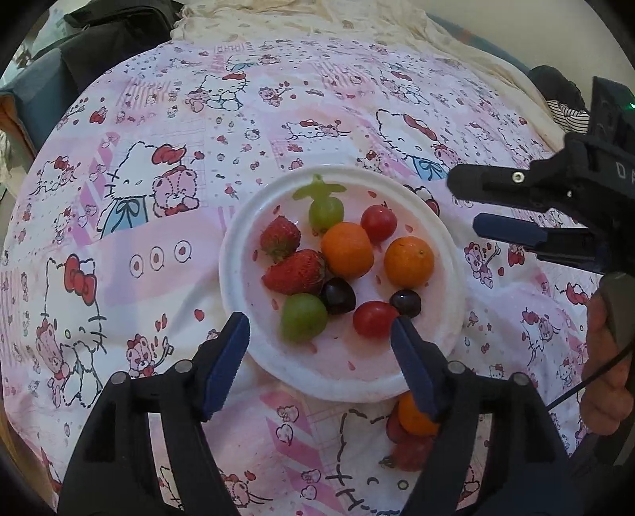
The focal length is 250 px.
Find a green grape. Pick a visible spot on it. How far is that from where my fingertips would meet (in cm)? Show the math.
Where the fingertips would meet: pixel (318, 318), depth: about 13.1 cm
Green grape: pixel (305, 318), depth: about 15.0 cm
Ahead = object depth - fingertip depth = 15.0 - 13.1 = 1.9 cm
Right of the fingertips: about -0.9 cm
Down from the fingertips: about 0.5 cm
Total distance = sqrt(ahead^2 + right^2 + down^2) = sqrt(1.9^2 + (-0.9)^2 + 0.5^2) = 2.2 cm
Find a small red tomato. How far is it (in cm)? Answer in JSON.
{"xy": [373, 318], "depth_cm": 16.4}
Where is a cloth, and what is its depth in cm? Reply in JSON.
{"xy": [177, 135], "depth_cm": 22.2}
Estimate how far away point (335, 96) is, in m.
0.308
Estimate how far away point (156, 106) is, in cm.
23.6
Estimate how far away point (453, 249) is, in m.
0.201
